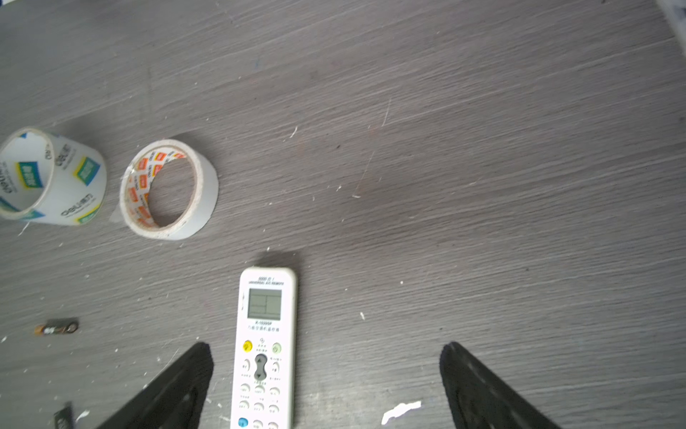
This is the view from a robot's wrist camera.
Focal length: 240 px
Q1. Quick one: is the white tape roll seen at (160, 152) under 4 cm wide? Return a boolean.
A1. False

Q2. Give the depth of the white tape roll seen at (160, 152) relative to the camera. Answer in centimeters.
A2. 24.7 cm

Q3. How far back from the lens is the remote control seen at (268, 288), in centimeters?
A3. 20.3 cm

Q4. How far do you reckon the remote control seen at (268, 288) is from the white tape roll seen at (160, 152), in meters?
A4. 0.175 m

